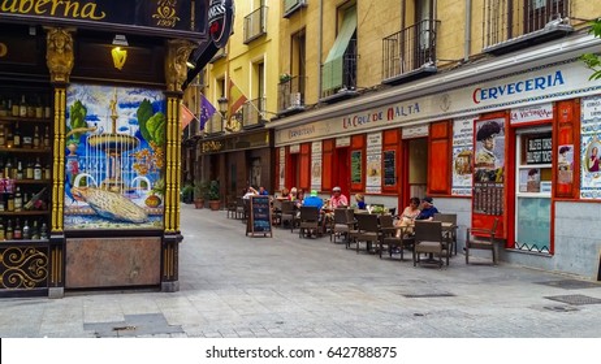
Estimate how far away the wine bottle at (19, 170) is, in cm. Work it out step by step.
Edge pixels: (20, 160), (18, 179)
True size ≈ 26.6 cm
Size in pixels = √((20 - 18)² + (179 - 160)²) = 19 px
Focal length ≈ 630 px
Distance from the camera = focal length · true size / size in pixels = 630 · 26.6 / 19 = 882.0 cm
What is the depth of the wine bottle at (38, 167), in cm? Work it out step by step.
Edge pixels: (37, 157), (37, 179)
True size ≈ 31.2 cm
Size in pixels = 179 - 157 = 22 px
Distance from the camera = focal length · true size / size in pixels = 630 · 31.2 / 22 = 893.5 cm
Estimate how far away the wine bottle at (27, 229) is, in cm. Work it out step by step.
Edge pixels: (27, 219), (27, 239)
True size ≈ 28.0 cm
Size in pixels = 239 - 219 = 20 px
Distance from the camera = focal length · true size / size in pixels = 630 · 28.0 / 20 = 882.0 cm
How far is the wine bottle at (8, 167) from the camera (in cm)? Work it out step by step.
Edge pixels: (8, 158), (7, 178)
True size ≈ 26.8 cm
Size in pixels = √((8 - 7)² + (178 - 158)²) = 20 px
Distance from the camera = focal length · true size / size in pixels = 630 · 26.8 / 20 = 844.2 cm
